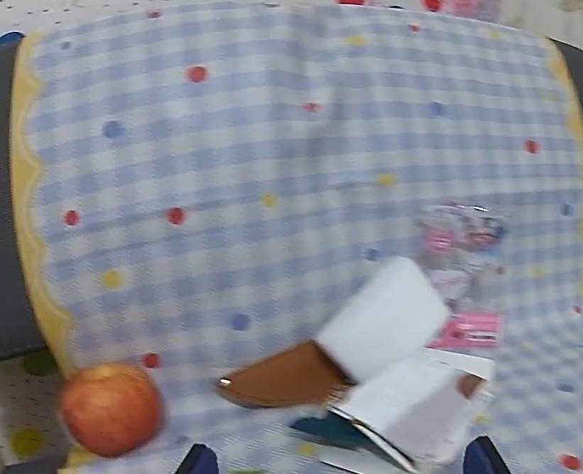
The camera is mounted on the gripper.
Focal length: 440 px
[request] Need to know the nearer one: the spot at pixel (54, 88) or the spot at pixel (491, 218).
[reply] The spot at pixel (54, 88)
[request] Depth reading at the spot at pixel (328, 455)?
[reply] 25.2 cm
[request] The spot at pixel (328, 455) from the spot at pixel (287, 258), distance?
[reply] 15.9 cm
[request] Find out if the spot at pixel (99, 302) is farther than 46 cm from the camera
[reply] Nope
